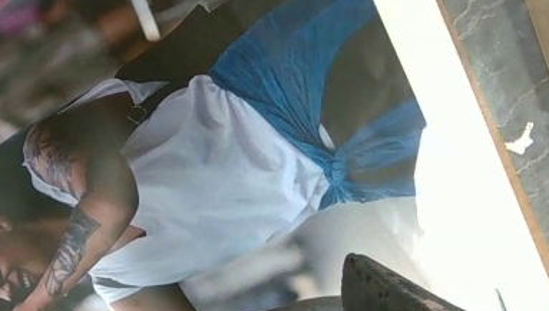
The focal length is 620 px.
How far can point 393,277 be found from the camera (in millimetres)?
128

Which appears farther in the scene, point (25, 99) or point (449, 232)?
point (449, 232)

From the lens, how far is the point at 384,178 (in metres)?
0.209

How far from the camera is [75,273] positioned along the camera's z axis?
0.668ft

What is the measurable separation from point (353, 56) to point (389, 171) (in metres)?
0.039

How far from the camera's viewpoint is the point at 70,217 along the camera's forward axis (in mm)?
199

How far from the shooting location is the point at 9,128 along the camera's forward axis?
0.627 ft

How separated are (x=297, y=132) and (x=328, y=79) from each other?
19mm

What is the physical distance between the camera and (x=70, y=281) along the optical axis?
20.4 cm

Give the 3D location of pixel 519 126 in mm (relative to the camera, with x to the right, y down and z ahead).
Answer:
(77, -9, 214)

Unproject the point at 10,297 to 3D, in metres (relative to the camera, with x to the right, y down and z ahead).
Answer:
(-0.092, 0.050, 0.203)

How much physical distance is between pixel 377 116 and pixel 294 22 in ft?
0.131

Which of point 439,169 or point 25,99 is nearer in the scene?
point 25,99

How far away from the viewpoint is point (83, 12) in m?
0.187

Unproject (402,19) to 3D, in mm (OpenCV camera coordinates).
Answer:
(37, -41, 199)

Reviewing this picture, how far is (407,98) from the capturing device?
20.4 centimetres

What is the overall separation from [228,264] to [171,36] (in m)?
0.078

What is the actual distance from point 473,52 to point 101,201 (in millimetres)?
127

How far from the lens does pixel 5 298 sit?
203 millimetres
